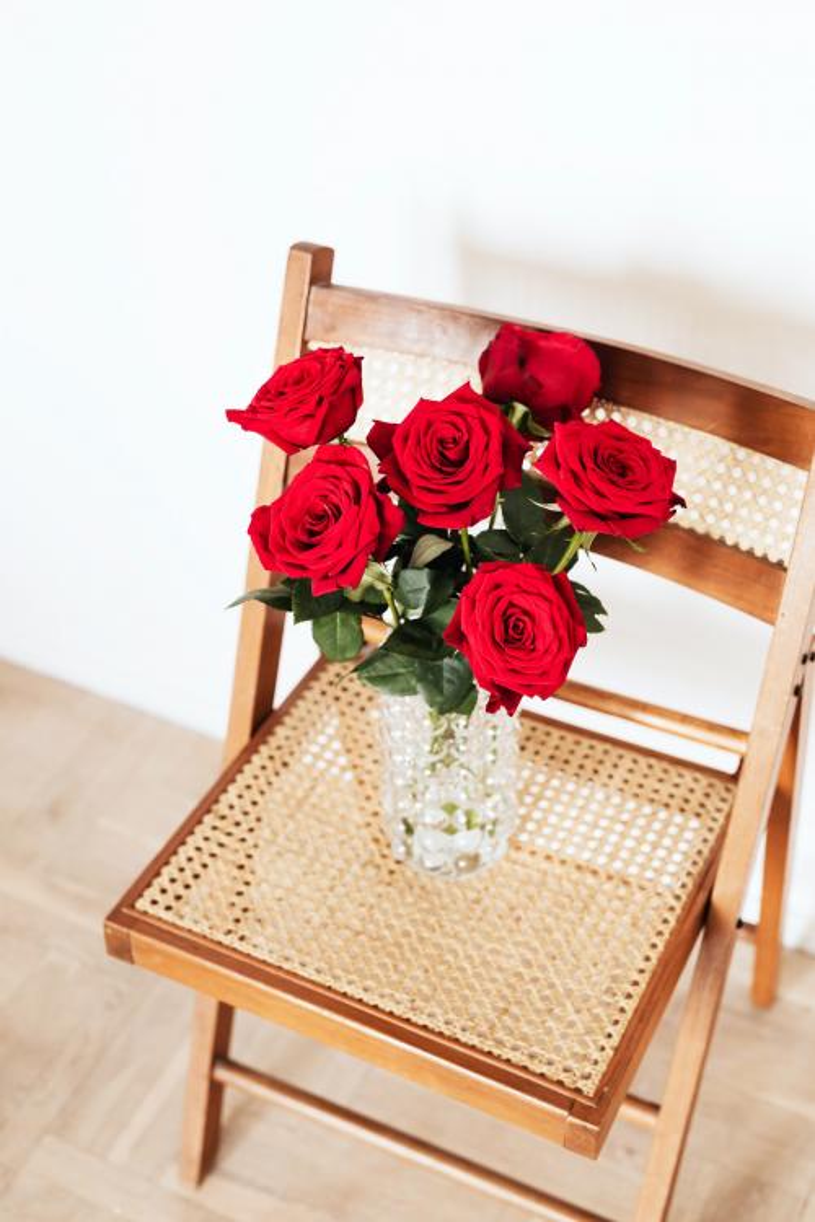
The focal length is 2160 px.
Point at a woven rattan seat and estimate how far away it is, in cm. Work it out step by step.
Position in the image: (439, 936)
Edges: (180, 848), (678, 916)
Span in the image = sqrt((678 - 180)^2 + (916 - 848)^2) = 503 px
Physical span: about 38.8 cm
Distance = focal length * physical span / span in the image = 2160 * 38.8 / 503 = 166.6 cm
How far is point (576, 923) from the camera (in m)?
1.644
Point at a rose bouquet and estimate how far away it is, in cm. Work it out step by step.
Position in the image: (452, 520)
Edges: (256, 549), (674, 478)
Span in the image = sqrt((674 - 256)^2 + (549 - 478)^2) = 424 px
Physical span: about 28.0 cm
Distance = focal length * physical span / span in the image = 2160 * 28.0 / 424 = 142.6 cm
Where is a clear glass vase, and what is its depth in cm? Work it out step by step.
Position in the image: (447, 786)
Edges: (421, 696), (460, 877)
Span in the image = sqrt((460 - 421)^2 + (877 - 696)^2) = 185 px
Physical span: about 14.2 cm
Distance = focal length * physical span / span in the image = 2160 * 14.2 / 185 = 165.8 cm
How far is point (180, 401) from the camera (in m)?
2.074
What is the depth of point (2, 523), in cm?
233.1
